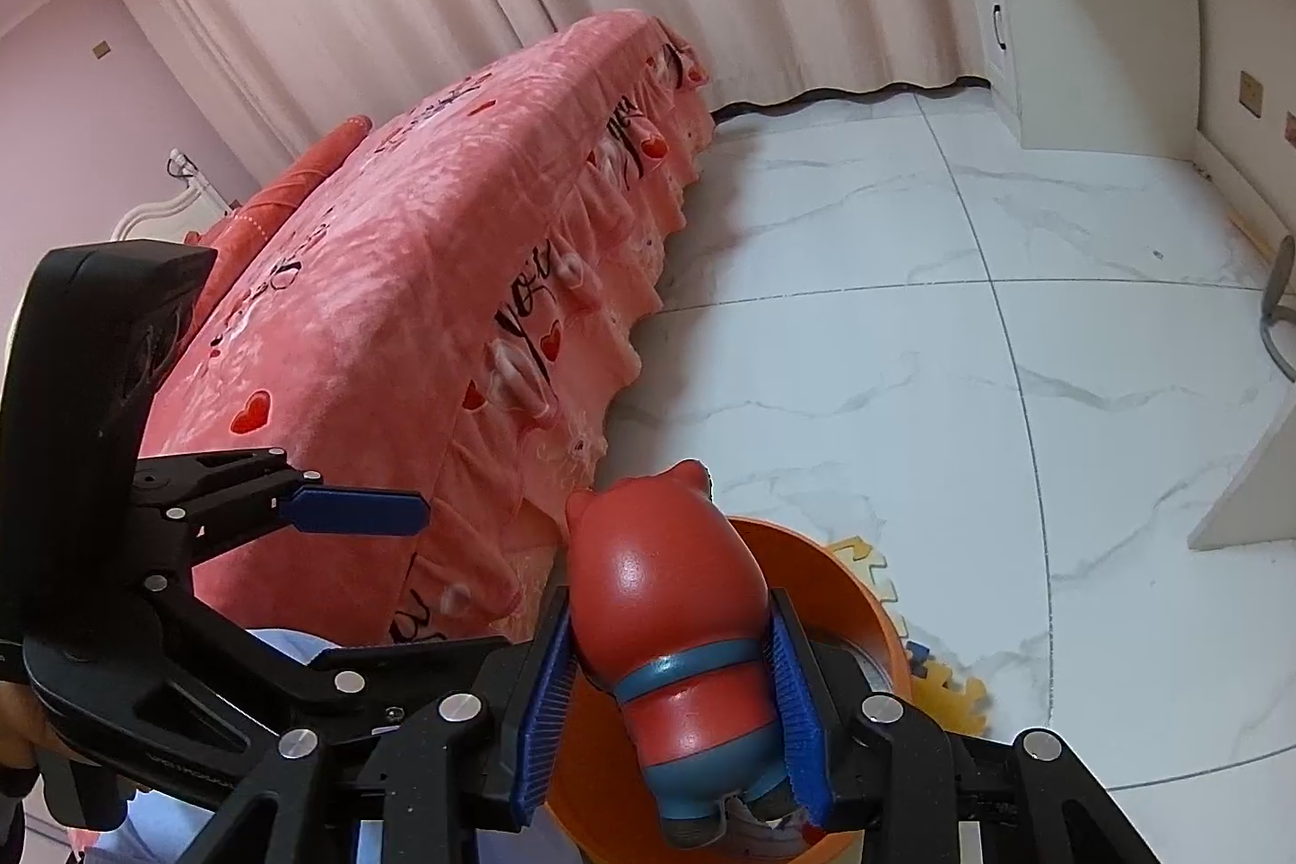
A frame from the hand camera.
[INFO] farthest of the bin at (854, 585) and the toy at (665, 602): The bin
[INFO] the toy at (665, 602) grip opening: 1.4 in
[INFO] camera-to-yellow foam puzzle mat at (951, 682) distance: 20.3 in
